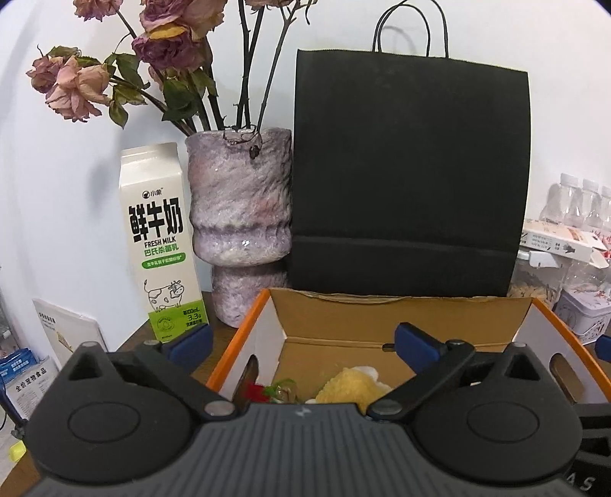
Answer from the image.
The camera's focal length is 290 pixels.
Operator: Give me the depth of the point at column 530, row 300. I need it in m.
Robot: 0.26 meters
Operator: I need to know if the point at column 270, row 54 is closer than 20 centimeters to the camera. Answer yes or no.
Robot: no
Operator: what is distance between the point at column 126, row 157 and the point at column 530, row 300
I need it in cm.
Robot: 51 centimeters
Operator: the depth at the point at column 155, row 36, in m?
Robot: 0.15 meters
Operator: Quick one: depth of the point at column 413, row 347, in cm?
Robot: 12 centimeters
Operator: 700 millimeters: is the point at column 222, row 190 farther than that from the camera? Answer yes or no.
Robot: no
